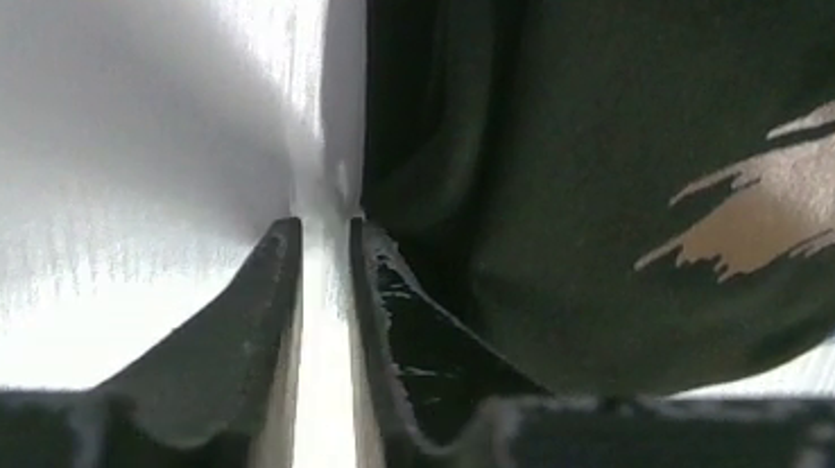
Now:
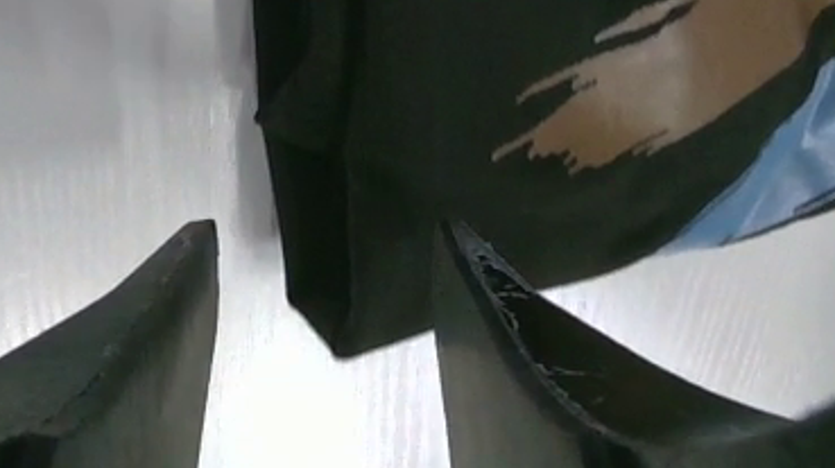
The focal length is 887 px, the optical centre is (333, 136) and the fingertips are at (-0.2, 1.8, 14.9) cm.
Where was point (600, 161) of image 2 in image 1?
[753, 266]
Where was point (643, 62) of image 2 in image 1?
[817, 159]
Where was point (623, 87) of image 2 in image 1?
[789, 185]
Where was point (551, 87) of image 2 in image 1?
[709, 186]
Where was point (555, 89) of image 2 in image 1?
[713, 188]
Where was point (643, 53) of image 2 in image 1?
[819, 150]
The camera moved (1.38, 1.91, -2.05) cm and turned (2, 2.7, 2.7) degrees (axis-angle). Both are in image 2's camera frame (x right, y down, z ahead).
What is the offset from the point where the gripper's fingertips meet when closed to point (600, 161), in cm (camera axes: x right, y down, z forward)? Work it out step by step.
Match in image 1: (753, 266)
Lens distortion: small
Corrected for the turn = (753, 266) rotated by (-2, -2.7, -2.7) degrees = (711, 276)
Disparity in y = 276 - 161 = 115 px
Pixels from centre = 276 - 136 = 140 px
Depth = (focal length * move down - pixels from centre * move ahead) / disparity = (887 * 1.91 - 140 * (-2.05)) / 115 = (1694.17 - (-287)) / 115 = 1981.17 / 115 = 17.2 cm
Right of the camera = (x - centre x) * depth / focal length = (600 - 333) * 17.2 / 887 = 5.2 cm
Down from the camera = (y - centre y) * depth / focal length = (161 - 136) * 17.2 / 887 = 0.5 cm
From the fingertips = (right, down, depth) - fingertips = (5.2, 0.5, 17.2) - (-0.2, 1.8, 14.9) = (5.4, -1.3, 2.3) cm
Between the fingers? no
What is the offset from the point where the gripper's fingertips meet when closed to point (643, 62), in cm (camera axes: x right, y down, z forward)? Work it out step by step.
Match in image 1: (817, 159)
Lens distortion: small
Corrected for the turn = (817, 159) rotated by (-2, -2.7, -2.7) degrees = (766, 168)
Disparity in x = 766 - 643 = 123 px
Pixels from centre = 766 - 333 = 433 px
Depth = (focal length * move right - pixels from centre * move ahead) / disparity = (887 * 1.38 - 433 * (-2.05)) / 123 = (1224.06 - (-887.65)) / 123 = 2111.71 / 123 = 17.2 cm
Right of the camera = (x - centre x) * depth / focal length = (643 - 333) * 17.2 / 887 = 6.0 cm
Down from the camera = (y - centre y) * depth / focal length = (62 - 136) * 17.2 / 887 = -1.4 cm
From the fingertips = (right, down, depth) - fingertips = (6.0, -1.4, 17.2) - (-0.2, 1.8, 14.9) = (6.2, -3.2, 2.3) cm
Between the fingers? no
